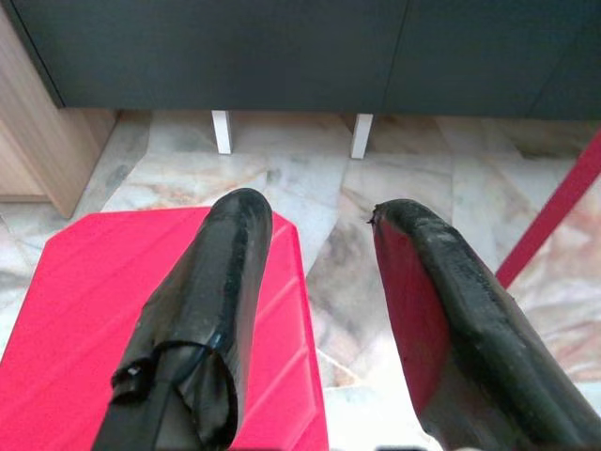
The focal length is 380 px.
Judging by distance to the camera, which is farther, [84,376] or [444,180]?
[444,180]

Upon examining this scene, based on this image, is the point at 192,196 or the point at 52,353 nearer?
the point at 52,353

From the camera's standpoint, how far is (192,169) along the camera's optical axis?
3.494ft

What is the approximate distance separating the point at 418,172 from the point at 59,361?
99.8cm

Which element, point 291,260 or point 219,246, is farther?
point 291,260

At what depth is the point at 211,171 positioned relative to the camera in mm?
1065

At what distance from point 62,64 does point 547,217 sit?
0.928 m

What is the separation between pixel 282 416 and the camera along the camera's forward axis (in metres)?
0.274

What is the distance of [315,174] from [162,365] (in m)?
1.028

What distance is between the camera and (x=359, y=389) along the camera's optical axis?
71.3 cm

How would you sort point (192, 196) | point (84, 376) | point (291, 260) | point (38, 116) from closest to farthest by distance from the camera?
1. point (84, 376)
2. point (291, 260)
3. point (38, 116)
4. point (192, 196)

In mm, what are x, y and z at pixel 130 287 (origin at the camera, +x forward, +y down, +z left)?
(341, 61, 150)

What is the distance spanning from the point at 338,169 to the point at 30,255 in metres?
0.805

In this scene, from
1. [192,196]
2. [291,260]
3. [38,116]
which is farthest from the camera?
[192,196]

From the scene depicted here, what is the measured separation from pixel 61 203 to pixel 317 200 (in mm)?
633

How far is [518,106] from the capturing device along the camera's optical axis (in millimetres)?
903

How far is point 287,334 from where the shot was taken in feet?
1.033

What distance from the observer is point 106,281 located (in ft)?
1.132

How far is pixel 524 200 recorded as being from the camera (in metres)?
1.034

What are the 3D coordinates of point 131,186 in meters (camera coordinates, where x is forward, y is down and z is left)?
(1.016, -0.092, 0.445)

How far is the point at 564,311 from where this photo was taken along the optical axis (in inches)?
12.44

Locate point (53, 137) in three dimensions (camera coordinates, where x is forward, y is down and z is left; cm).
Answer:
(86.9, -19.2, 56.3)

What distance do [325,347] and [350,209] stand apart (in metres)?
0.376
